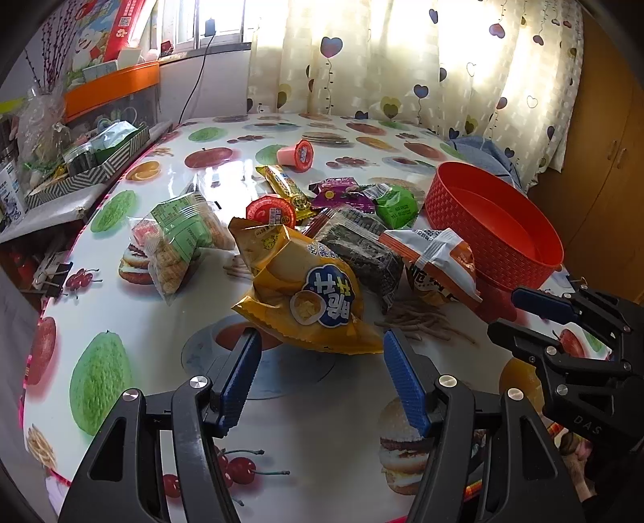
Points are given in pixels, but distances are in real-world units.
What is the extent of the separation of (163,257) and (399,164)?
396 millimetres

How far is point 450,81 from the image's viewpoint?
551mm

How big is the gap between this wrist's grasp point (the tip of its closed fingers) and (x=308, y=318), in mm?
13

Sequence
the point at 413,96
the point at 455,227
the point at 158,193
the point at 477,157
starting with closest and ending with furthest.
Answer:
the point at 455,227
the point at 158,193
the point at 413,96
the point at 477,157

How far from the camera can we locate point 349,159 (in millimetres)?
383

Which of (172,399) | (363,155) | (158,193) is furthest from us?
(363,155)

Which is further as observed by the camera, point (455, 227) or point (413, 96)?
point (413, 96)

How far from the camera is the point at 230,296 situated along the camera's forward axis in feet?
0.622

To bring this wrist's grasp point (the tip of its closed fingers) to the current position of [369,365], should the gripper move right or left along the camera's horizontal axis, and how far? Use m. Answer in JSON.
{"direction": "right", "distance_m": 0.035}

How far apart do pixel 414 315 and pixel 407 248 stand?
0.203ft

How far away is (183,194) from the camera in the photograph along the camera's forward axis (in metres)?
0.171

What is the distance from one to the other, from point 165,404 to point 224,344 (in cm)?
9.9

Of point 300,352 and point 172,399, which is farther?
point 300,352

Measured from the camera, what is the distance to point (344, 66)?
1.608 ft

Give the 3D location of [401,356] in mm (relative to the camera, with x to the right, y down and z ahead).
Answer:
(34, 35, 94)

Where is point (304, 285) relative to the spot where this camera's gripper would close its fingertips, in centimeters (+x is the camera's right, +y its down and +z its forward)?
(-0.9, -2.6, 0.9)

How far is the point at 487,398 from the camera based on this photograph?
0.066 m

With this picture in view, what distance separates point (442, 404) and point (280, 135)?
502 mm

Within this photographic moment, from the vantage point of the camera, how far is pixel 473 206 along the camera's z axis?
1.101ft

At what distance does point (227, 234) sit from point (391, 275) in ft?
0.460

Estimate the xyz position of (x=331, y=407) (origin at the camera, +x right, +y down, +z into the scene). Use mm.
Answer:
(7, 89, 142)

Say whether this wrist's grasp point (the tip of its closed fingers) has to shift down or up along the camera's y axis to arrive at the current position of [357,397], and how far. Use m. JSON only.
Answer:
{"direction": "down", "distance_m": 0.050}

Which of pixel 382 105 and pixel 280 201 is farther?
pixel 382 105

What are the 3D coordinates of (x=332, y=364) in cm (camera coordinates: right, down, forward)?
(0.8, 6.5, 16.2)

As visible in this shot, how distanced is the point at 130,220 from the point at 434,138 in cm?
69.0

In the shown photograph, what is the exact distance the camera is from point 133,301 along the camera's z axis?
0.562ft

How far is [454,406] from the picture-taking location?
0.200ft
